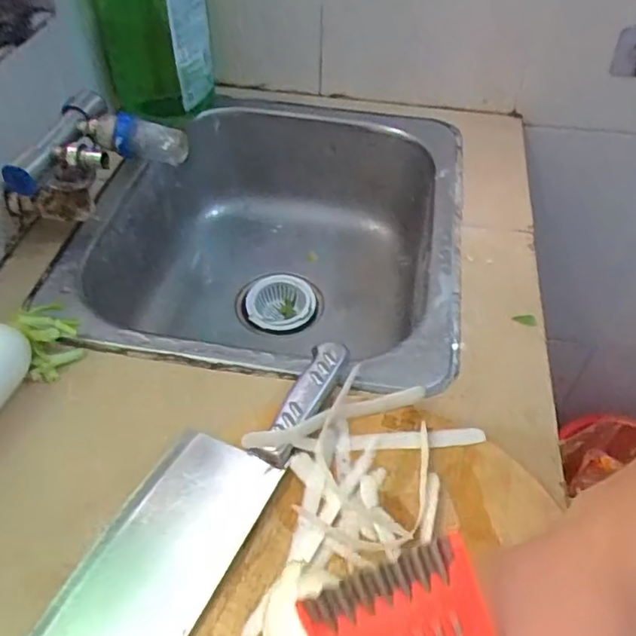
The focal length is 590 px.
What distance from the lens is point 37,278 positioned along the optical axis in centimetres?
54.5

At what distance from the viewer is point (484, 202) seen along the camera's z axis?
63.9cm

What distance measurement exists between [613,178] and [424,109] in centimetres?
30.8

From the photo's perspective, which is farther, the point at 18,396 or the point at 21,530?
the point at 18,396

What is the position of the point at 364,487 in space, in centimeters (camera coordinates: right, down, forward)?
(3.1, 11.4, 39.9)

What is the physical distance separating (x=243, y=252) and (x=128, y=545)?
1.689 ft

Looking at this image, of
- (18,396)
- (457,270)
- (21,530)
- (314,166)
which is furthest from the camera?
(314,166)

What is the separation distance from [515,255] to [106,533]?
43.1 cm

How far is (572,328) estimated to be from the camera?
1.051m

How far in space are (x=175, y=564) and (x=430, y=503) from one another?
166 mm

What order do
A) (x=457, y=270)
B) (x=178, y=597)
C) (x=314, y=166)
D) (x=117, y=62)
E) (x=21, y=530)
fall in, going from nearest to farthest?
(x=178, y=597)
(x=21, y=530)
(x=457, y=270)
(x=117, y=62)
(x=314, y=166)

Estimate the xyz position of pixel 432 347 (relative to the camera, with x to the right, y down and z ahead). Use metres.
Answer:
(0.097, 0.025, 0.500)

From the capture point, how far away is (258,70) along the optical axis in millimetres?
767

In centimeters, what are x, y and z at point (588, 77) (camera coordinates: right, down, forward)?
(34.1, -30.3, 75.0)

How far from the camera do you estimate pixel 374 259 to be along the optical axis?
77.3 cm

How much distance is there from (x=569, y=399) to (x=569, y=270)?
0.275 metres

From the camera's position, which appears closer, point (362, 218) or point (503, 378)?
point (503, 378)

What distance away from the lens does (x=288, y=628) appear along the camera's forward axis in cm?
29.3

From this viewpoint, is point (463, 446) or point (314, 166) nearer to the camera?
point (463, 446)

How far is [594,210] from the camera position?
0.898 meters

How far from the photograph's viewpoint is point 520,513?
0.393 metres

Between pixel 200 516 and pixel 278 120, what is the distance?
1.796ft

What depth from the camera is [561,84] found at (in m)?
0.751
